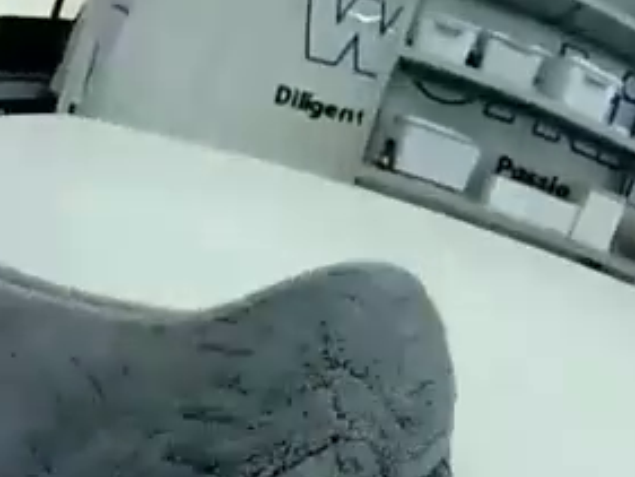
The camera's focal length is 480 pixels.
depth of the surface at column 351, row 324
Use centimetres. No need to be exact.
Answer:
14 cm
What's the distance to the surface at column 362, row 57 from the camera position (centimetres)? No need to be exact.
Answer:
251 cm
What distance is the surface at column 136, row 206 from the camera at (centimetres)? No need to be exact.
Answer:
43 cm
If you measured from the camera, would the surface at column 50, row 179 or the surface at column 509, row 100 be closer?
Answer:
the surface at column 50, row 179
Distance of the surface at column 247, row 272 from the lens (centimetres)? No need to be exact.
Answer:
35 cm
